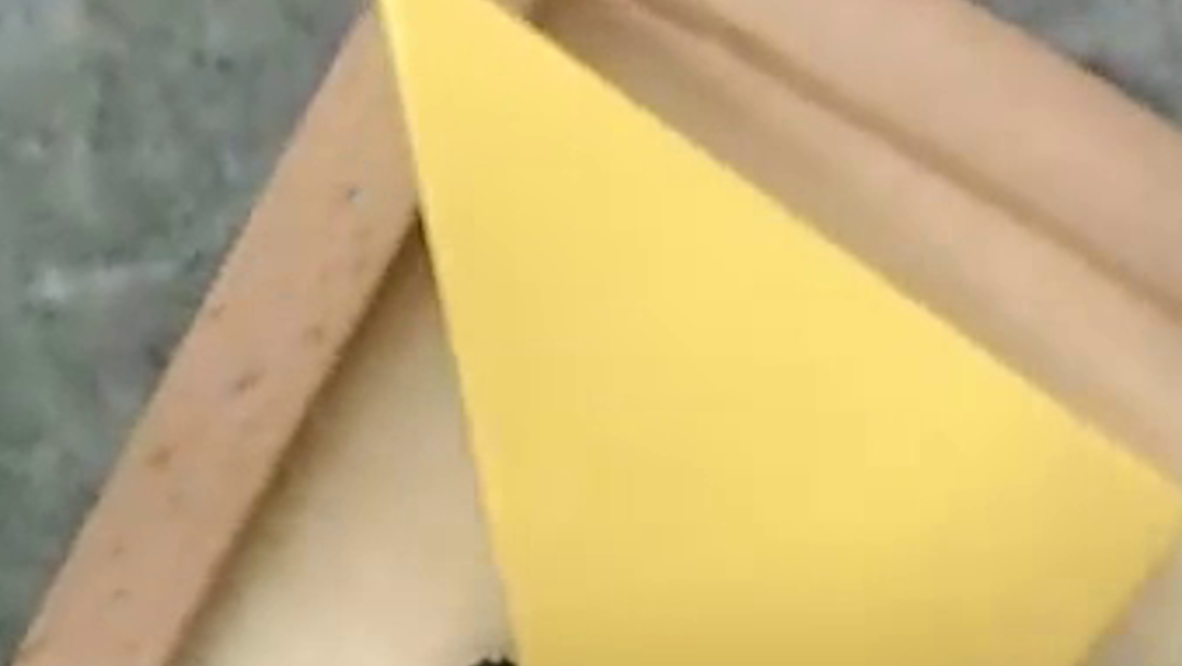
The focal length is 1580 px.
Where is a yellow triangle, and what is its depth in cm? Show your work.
Location: (814, 552)
Endpoints: (503, 573), (1113, 443)
Apparent size = √((1113 − 503)² + (573 − 443)²) = 624 px
Real size ≈ 4.5 cm
Distance from the camera = focal length × real size ÷ apparent size = 1580 × 4.5 ÷ 624 = 11.4 cm
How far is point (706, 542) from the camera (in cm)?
11.5
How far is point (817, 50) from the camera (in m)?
0.112
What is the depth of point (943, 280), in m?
0.120
